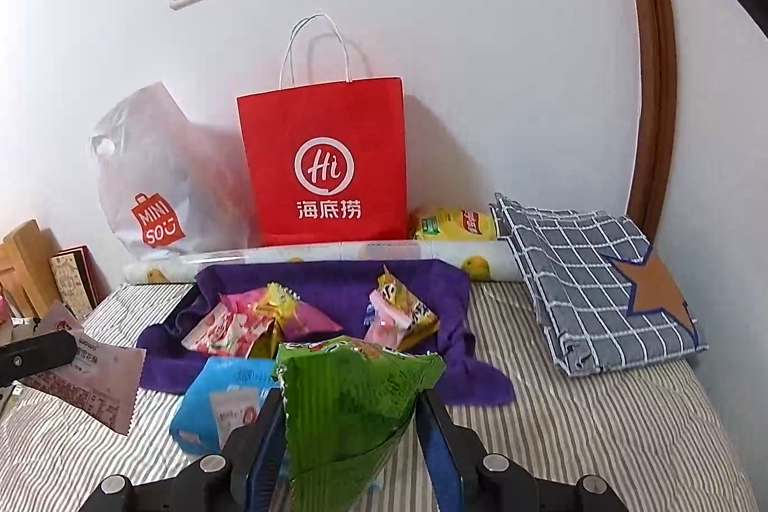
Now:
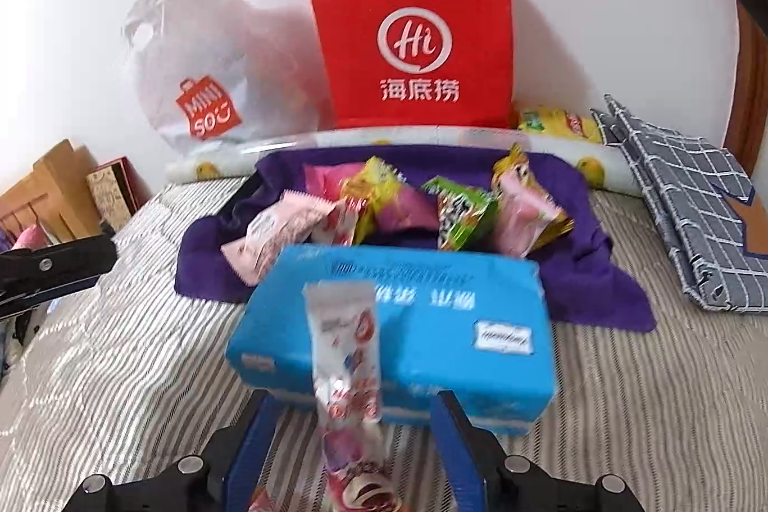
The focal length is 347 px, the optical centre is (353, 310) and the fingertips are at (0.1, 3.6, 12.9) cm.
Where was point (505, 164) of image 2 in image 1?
[382, 281]
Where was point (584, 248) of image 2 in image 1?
[444, 344]
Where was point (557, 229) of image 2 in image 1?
[427, 330]
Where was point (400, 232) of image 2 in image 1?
[302, 337]
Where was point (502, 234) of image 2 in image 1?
[372, 341]
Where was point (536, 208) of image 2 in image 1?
[394, 320]
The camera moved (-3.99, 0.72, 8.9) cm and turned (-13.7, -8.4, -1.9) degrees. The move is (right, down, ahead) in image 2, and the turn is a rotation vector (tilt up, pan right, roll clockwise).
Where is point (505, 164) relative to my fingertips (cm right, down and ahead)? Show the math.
Match in image 1: (382, 281)
Lens distortion: too large to triangulate
Depth ≈ 24.0 cm
Right of the camera ≈ 12.2 cm
Down from the camera ≈ -11.6 cm
From the fingertips = (right, down, depth) − fingertips = (12.2, -11.6, 24.0) − (0.1, 3.6, 12.9) = (12.1, -15.2, 11.1) cm
Would the fingertips close on that exact spot? no
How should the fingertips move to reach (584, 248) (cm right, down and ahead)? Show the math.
Match in image 1: (444, 344)
Lens distortion: too large to triangulate
Depth ≈ 21.2 cm
Right of the camera ≈ 17.2 cm
Down from the camera ≈ -4.6 cm
From the fingertips = (right, down, depth) − fingertips = (17.2, -4.6, 21.2) − (0.1, 3.6, 12.9) = (17.1, -8.2, 8.3) cm
Would the fingertips close on that exact spot? no
